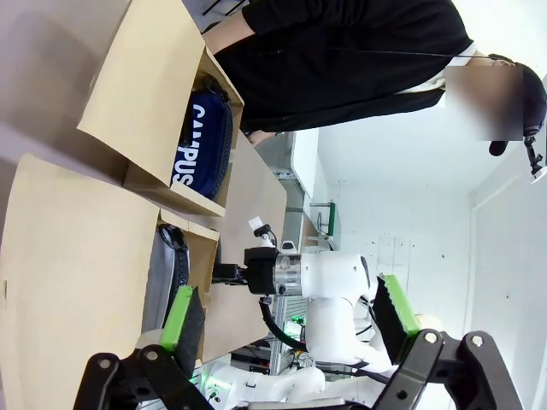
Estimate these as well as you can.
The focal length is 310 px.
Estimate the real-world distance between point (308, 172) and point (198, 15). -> 126.3cm.
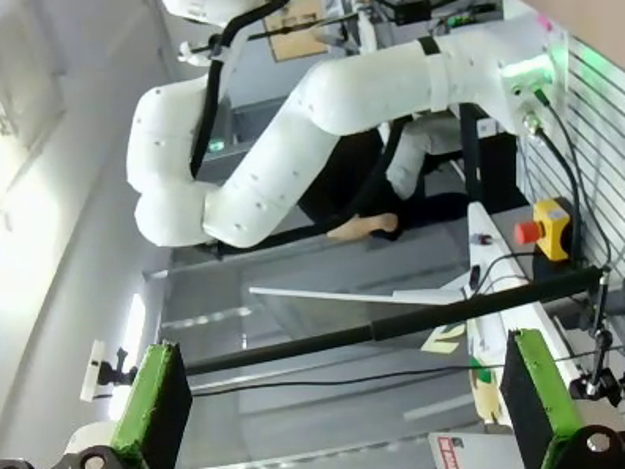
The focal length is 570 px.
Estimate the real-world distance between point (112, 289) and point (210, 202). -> 277.0cm.
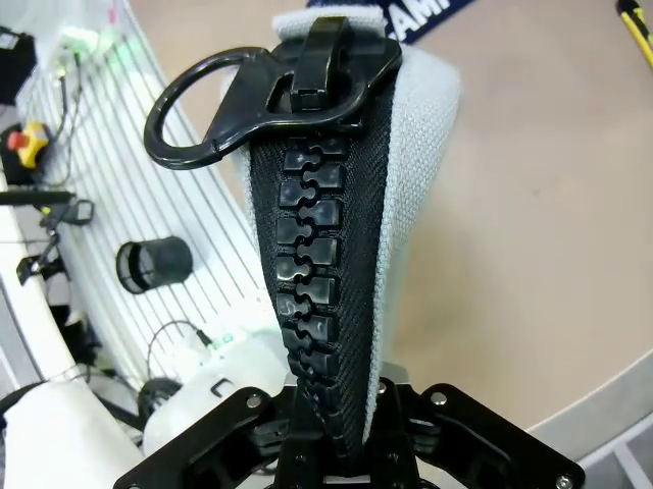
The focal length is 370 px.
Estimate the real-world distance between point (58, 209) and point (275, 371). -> 49.0cm.
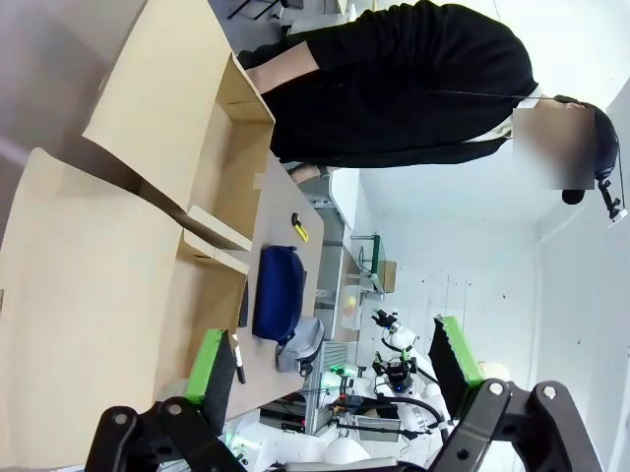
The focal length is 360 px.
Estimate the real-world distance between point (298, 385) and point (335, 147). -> 75.7cm.
